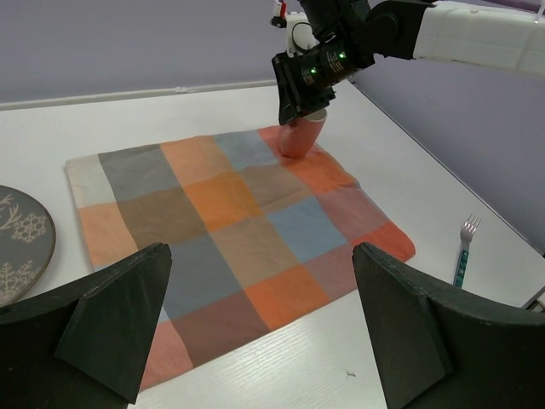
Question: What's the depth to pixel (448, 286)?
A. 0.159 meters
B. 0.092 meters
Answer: B. 0.092 meters

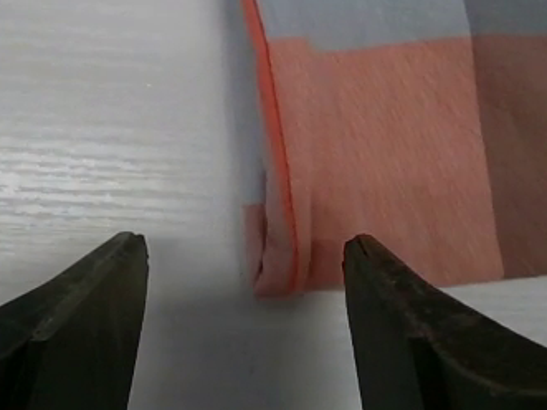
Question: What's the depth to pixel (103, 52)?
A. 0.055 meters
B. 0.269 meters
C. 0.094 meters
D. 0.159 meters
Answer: D. 0.159 meters

